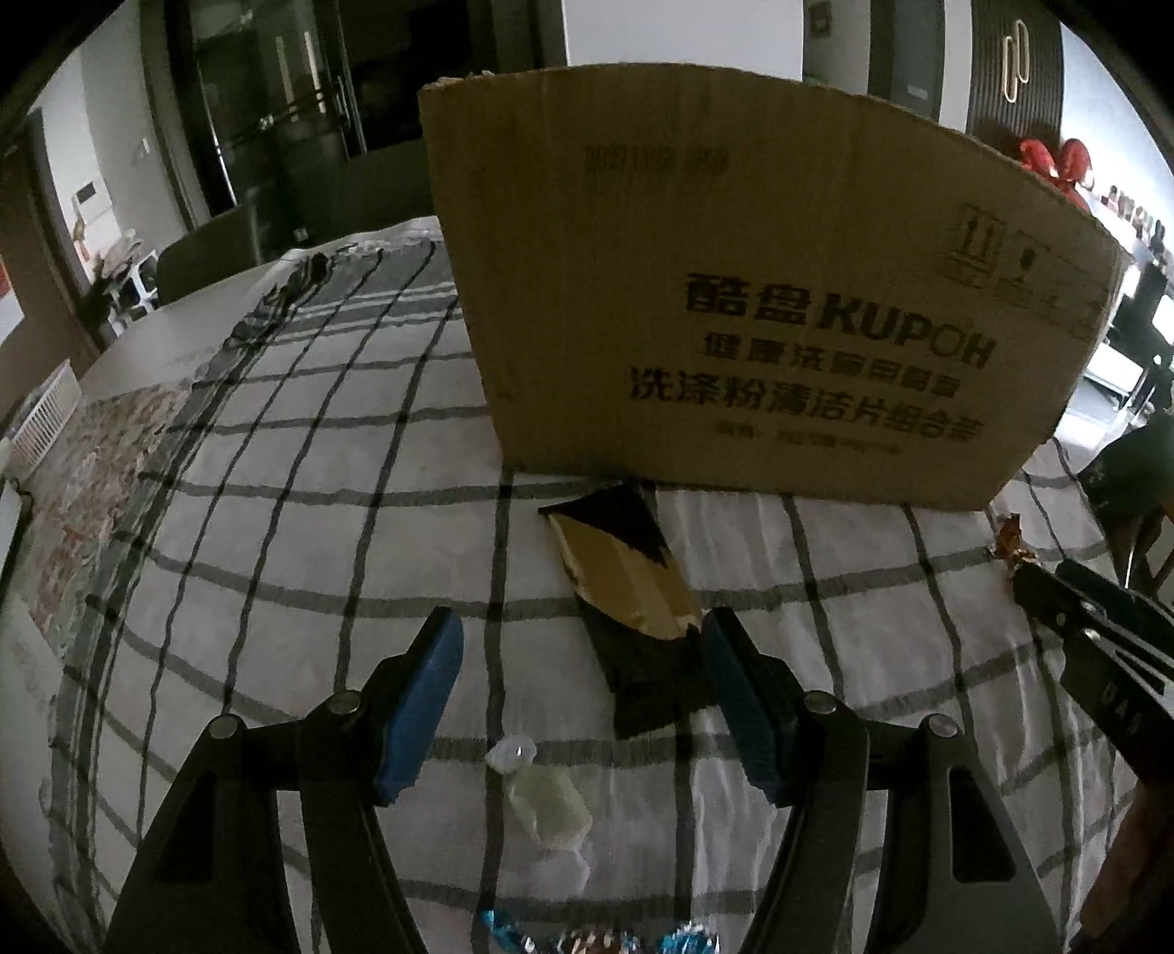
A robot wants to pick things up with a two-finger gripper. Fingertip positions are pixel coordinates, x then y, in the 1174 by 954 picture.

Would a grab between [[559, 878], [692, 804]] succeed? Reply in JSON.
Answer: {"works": false, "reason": "slips"}

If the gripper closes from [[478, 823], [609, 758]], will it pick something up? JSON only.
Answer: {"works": true}

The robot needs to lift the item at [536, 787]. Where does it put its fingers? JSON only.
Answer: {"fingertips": [[484, 823], [605, 762]]}

